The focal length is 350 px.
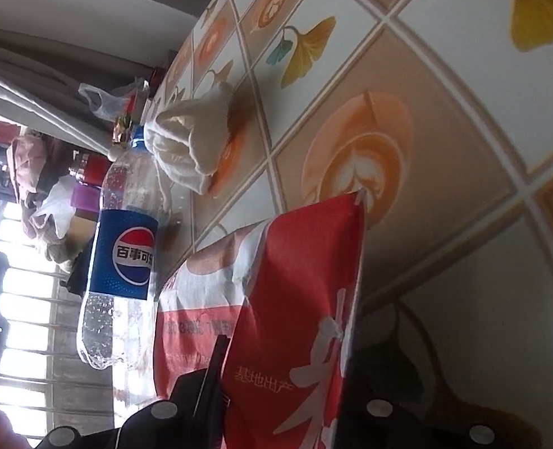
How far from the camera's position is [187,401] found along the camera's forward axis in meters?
0.080

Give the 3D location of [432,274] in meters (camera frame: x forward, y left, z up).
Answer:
(0.097, -0.048, -0.014)

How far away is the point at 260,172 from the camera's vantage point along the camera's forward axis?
0.205m

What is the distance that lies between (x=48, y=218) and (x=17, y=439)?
1271 millimetres

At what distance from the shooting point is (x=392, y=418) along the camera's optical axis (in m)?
0.069

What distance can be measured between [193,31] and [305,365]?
533mm

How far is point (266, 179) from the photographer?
7.73 inches

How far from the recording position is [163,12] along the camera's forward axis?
1.065 meters

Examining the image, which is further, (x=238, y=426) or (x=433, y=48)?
(x=433, y=48)

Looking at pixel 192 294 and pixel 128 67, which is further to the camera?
pixel 128 67

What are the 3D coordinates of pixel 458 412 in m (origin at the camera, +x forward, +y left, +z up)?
(0.078, -0.053, -0.052)

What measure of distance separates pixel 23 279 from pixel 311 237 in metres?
2.067

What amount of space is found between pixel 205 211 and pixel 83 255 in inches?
52.46

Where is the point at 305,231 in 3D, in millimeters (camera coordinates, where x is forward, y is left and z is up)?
(93, -8, -2)

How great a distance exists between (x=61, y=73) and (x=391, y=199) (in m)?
1.380

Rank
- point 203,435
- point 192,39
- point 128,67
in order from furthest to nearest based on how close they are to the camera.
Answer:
point 128,67 → point 192,39 → point 203,435

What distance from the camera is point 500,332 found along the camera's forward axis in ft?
0.244

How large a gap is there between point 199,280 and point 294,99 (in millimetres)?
117

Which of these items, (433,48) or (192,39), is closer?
(433,48)

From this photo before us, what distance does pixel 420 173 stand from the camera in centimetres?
10.8

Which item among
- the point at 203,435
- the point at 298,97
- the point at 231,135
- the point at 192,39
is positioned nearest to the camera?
the point at 203,435

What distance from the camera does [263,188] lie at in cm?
19.7

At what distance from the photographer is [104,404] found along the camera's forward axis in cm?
152.4
